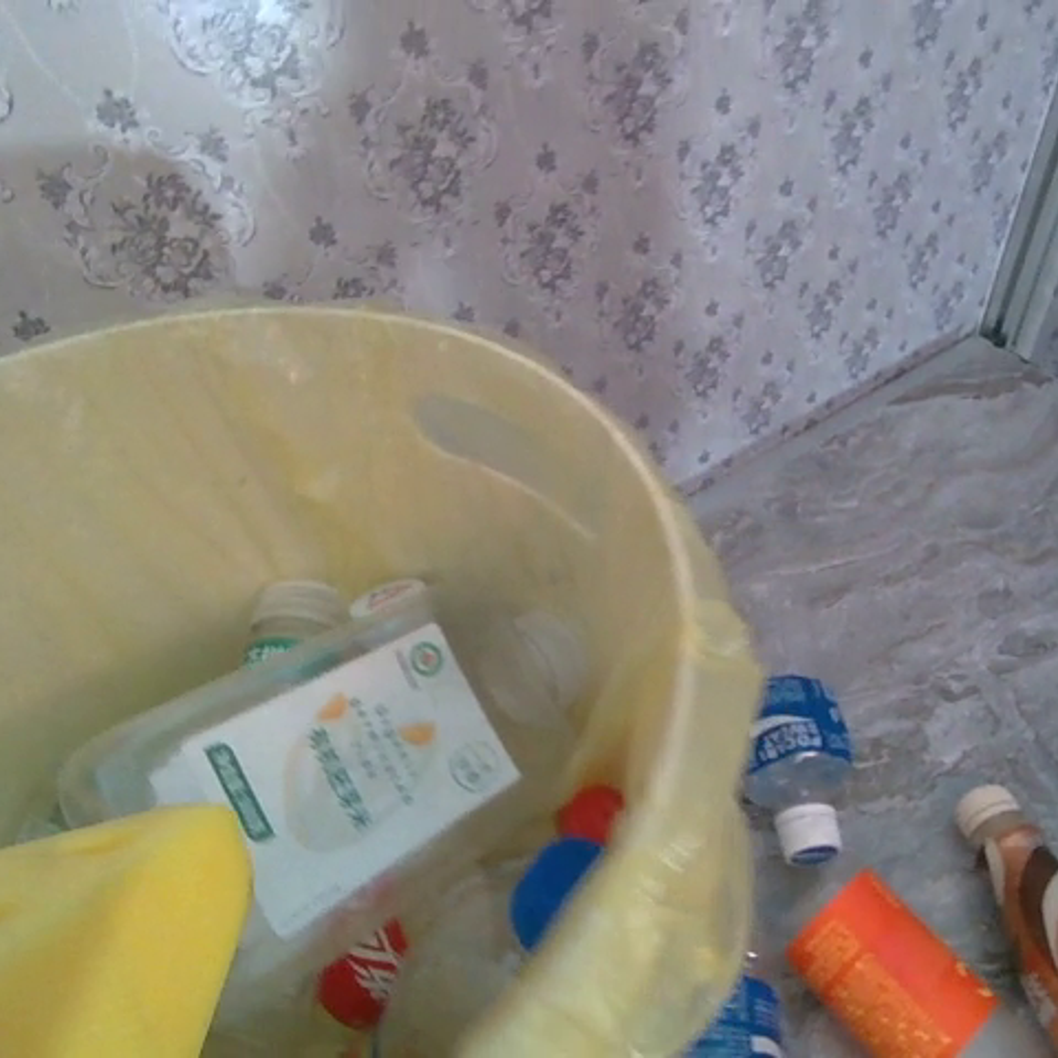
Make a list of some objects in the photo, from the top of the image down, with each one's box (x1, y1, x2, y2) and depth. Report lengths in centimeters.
1. clear plastic bottle: [242, 580, 350, 666], 34.8 cm
2. clear plastic bottle: [57, 589, 586, 1023], 26.3 cm
3. clear plastic bottle: [743, 674, 853, 866], 43.8 cm
4. red bottle cap: [555, 785, 624, 844], 28.7 cm
5. blue bottle cap: [509, 838, 602, 952], 22.9 cm
6. clear plastic bottle: [375, 838, 602, 1056], 25.2 cm
7. orange bottle: [787, 864, 1045, 1058], 36.5 cm
8. red bottle cap: [317, 919, 408, 1032], 25.3 cm

